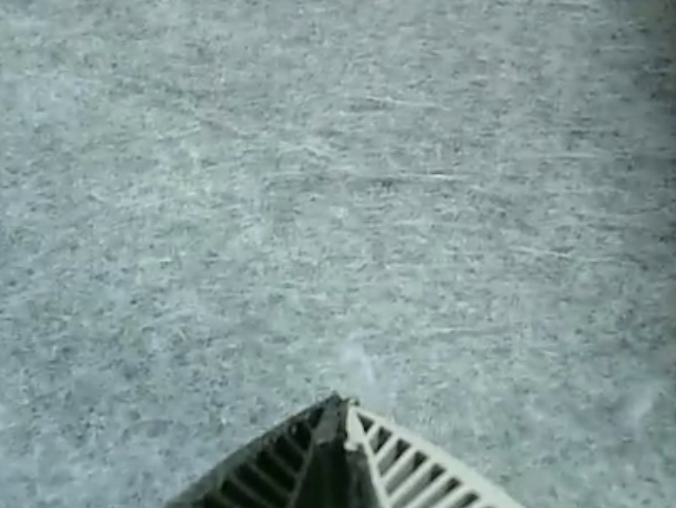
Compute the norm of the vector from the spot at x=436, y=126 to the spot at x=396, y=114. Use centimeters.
1.2

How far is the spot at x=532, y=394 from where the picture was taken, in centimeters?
18.3

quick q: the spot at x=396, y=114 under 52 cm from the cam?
Yes.

